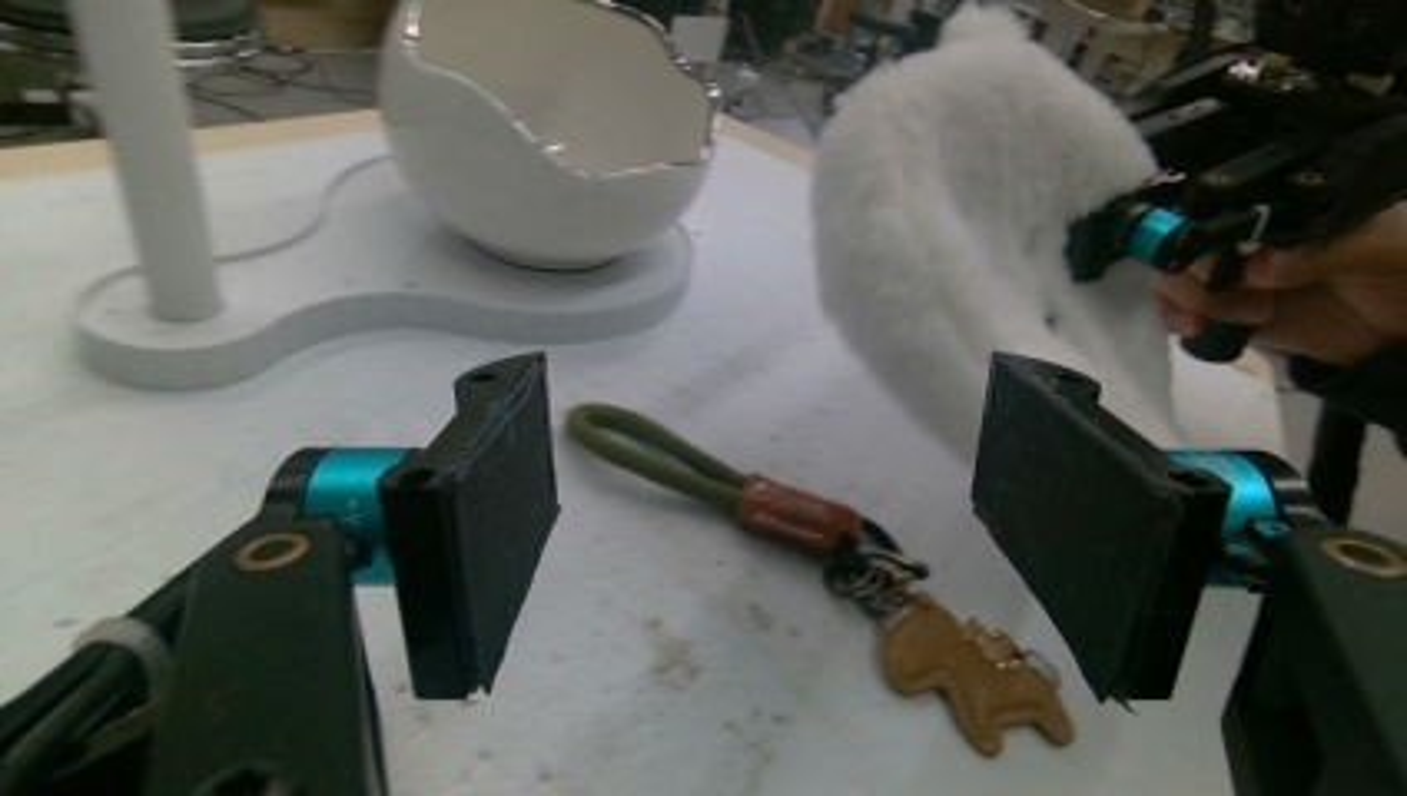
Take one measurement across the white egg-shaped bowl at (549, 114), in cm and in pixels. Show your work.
True size ≈ 12.8 cm
Opposite edges: (389, 134), (715, 134)
Size in pixels = 715 - 389 = 326 px
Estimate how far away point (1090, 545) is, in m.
0.081
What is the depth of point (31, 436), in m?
0.198
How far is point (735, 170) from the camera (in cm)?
51.8
